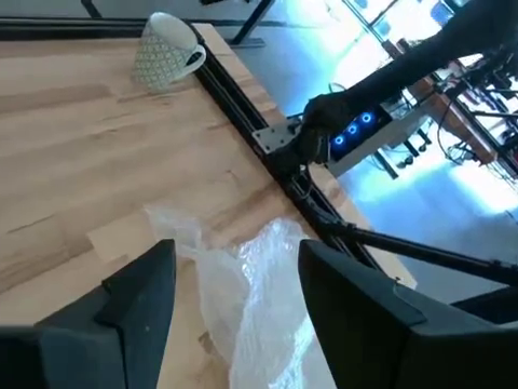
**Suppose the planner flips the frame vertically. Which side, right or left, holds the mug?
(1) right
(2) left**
(2) left

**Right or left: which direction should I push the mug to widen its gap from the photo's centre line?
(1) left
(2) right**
(1) left

